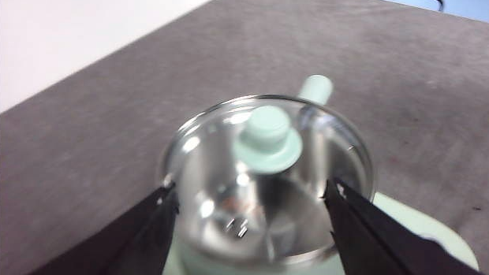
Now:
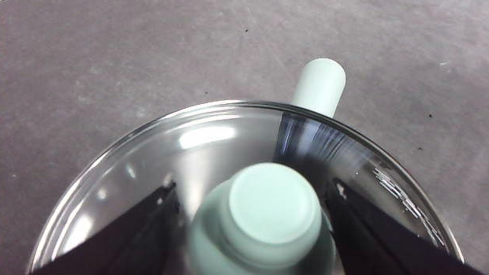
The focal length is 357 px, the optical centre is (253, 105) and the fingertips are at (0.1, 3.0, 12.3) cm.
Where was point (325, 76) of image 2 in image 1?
[317, 86]
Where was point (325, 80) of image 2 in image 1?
[317, 88]
